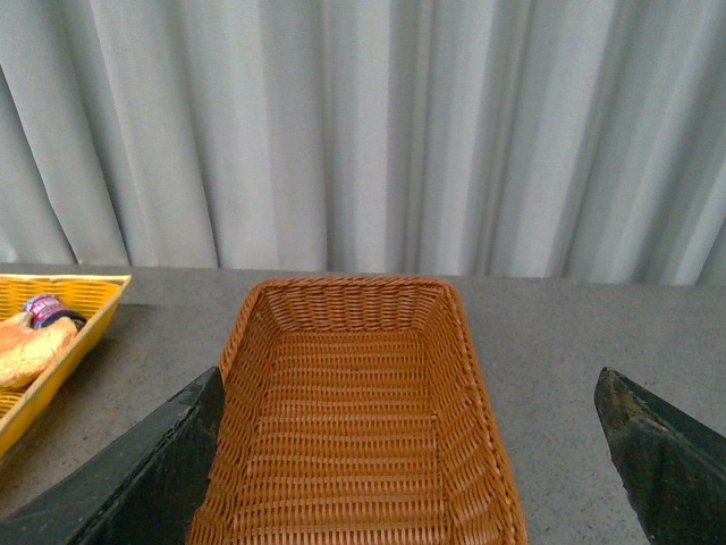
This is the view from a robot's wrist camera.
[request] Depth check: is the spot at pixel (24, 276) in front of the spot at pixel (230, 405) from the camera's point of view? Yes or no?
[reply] no
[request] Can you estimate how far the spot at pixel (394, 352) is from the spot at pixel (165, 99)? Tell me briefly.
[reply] Somewhere around 42.6 cm.
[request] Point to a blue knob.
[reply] I don't see any blue knob in this image.
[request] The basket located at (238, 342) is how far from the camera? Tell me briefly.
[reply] Around 44.7 cm.
